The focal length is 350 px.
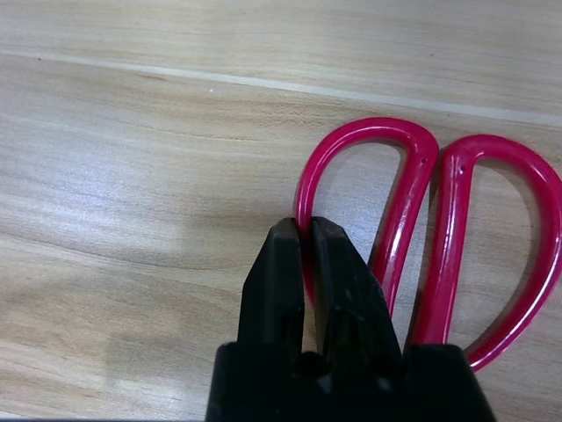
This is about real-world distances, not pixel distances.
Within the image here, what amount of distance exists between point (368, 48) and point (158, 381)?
138mm

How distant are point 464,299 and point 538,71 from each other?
3.25 inches

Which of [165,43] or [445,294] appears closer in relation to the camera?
[445,294]

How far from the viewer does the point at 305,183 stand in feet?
0.386

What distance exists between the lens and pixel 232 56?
0.429ft

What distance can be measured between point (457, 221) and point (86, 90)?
0.471ft

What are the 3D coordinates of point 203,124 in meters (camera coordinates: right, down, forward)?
(-0.028, -0.032, 0.128)

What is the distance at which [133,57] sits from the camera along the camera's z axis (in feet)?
0.443

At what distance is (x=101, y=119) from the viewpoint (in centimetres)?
13.3

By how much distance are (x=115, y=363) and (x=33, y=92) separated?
0.358 ft

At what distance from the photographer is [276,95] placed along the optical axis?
12.7cm

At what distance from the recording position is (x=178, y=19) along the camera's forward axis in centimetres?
13.5

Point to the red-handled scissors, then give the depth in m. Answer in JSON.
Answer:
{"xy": [449, 230], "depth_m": 0.109}

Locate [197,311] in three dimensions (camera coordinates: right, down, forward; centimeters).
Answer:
(-2.8, 3.4, 11.9)

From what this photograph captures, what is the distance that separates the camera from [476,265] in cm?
11.5

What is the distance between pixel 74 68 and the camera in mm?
137
